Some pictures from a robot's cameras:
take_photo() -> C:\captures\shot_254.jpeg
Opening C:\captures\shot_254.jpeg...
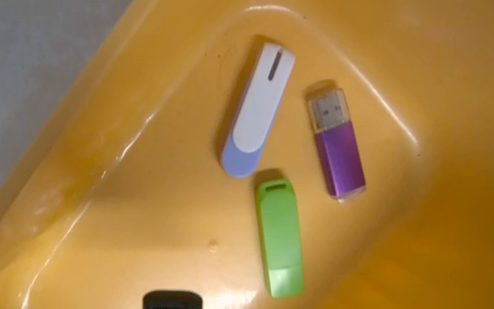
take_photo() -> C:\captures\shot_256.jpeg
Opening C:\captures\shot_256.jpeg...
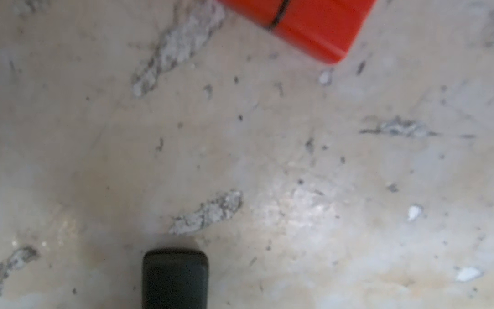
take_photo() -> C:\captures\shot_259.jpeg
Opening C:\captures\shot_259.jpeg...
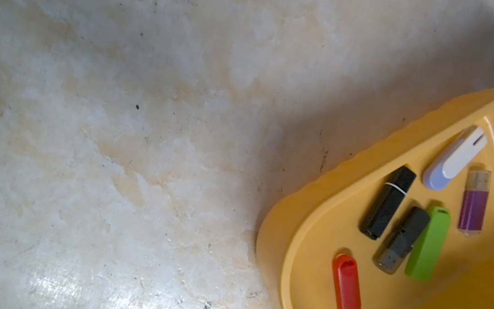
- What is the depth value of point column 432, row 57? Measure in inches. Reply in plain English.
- 11.2 inches, roughly.
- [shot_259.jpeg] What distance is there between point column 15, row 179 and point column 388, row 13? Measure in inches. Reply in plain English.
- Straight line: 11.3 inches.
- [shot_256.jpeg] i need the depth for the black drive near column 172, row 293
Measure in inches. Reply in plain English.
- 2.9 inches.
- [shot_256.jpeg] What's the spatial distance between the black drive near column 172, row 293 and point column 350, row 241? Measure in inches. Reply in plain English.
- They're about 2.0 inches apart.
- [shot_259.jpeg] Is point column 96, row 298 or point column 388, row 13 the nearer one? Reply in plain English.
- That would be point column 96, row 298.
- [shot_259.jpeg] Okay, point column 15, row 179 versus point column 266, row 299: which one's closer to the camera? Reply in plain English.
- Point column 15, row 179 sits closer.
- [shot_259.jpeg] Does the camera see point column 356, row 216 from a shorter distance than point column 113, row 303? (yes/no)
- no
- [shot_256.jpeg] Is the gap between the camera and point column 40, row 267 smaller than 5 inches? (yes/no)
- yes
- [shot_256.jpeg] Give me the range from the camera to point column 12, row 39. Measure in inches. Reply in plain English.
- It's about 2.4 inches away.
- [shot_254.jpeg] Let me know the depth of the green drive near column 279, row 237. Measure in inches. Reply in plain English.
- About 6.2 inches from the camera.
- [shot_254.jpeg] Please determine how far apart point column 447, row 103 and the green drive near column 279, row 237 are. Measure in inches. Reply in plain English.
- Looks like 3.4 inches.
